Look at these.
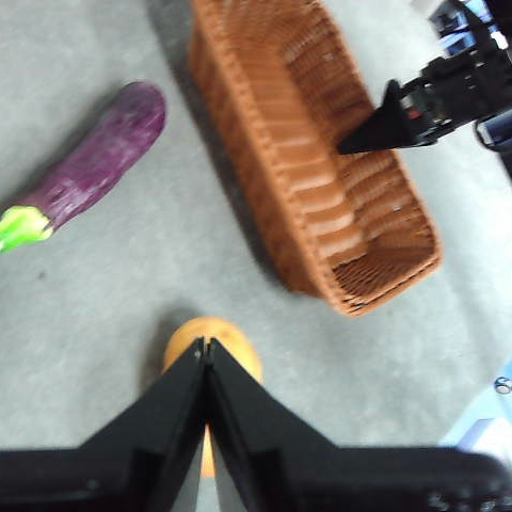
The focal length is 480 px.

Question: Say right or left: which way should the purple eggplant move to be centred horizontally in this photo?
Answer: right

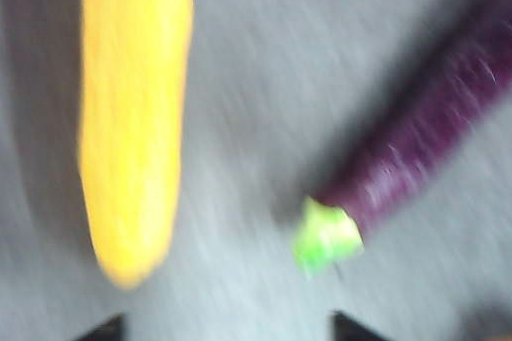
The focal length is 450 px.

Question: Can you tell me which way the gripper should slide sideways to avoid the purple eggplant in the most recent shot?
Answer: left

